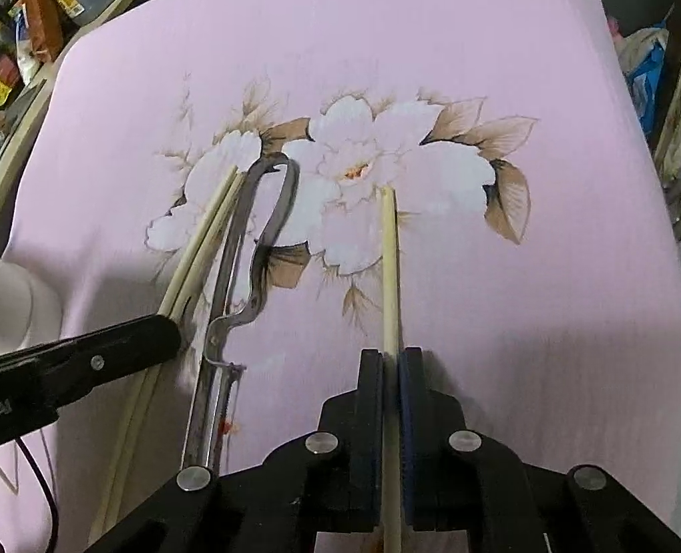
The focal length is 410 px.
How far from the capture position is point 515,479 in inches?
2.57

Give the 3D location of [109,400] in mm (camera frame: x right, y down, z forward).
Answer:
(-113, 61, 171)

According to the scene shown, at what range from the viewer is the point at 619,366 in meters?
0.102

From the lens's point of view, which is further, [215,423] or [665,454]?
[215,423]

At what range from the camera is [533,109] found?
0.142m

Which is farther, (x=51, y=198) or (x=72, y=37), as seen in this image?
(x=72, y=37)

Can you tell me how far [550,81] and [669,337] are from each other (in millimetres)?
113

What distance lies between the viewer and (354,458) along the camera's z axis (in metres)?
0.078

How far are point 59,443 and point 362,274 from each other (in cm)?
19.1

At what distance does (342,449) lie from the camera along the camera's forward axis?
8.0 cm

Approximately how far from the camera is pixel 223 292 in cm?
17.1

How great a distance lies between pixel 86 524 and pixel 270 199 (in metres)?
0.189

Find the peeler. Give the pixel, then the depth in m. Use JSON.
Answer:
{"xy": [240, 288], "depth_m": 0.169}

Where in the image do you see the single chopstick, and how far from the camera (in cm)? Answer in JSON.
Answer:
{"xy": [390, 274], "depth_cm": 14.1}

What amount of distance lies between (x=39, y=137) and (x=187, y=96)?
8.60 inches

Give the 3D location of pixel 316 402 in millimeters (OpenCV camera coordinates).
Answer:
(-9, 43, 135)

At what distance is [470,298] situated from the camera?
128 millimetres

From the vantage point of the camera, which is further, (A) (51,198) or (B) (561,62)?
(A) (51,198)

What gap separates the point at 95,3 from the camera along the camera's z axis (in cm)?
49.5

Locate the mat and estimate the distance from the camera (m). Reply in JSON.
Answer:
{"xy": [446, 7], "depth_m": 0.183}

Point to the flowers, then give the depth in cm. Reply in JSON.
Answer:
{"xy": [380, 160], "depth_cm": 16.6}
